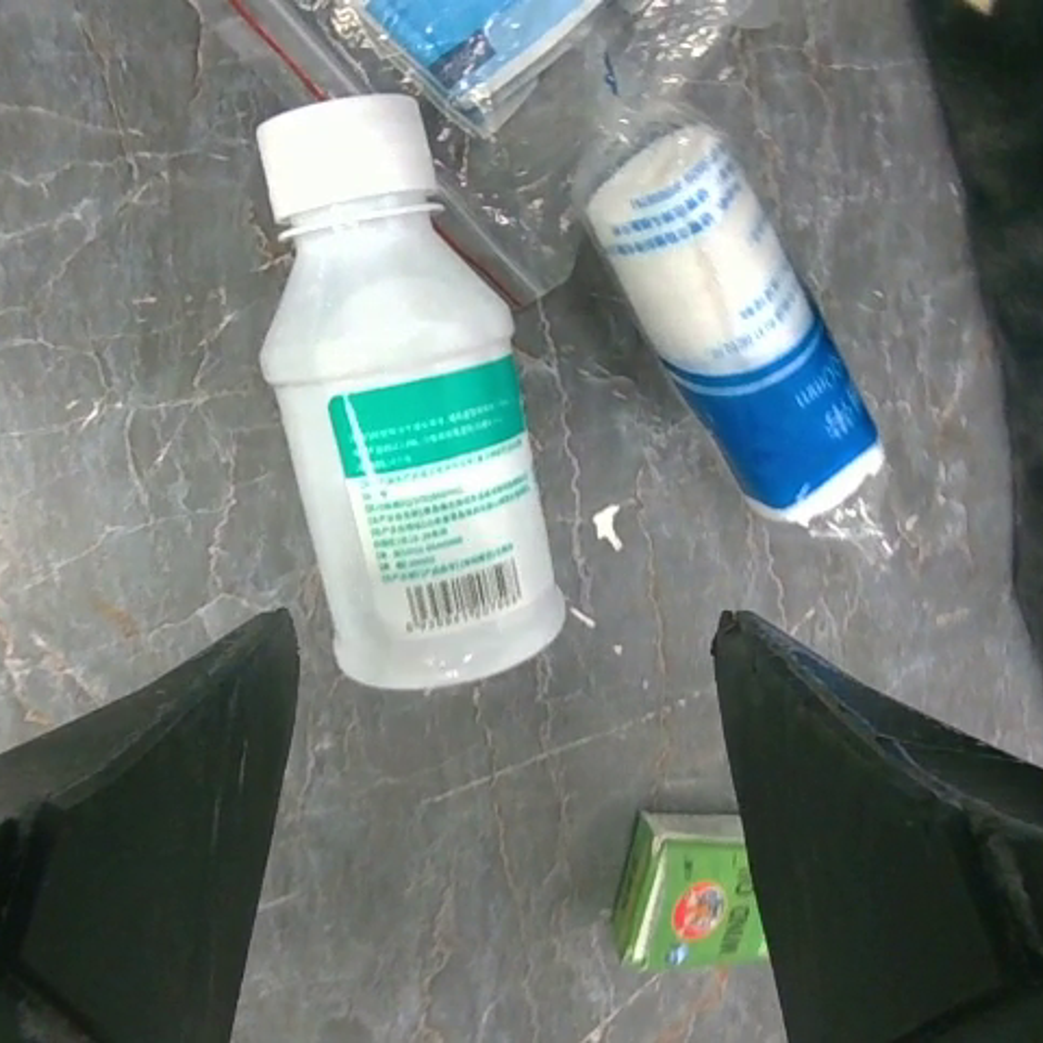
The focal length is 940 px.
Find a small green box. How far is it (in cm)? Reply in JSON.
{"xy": [689, 922], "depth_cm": 22.7}
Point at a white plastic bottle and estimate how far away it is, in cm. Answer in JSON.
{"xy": [387, 346], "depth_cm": 15.2}
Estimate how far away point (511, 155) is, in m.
0.187
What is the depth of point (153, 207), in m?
0.175
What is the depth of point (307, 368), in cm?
15.4
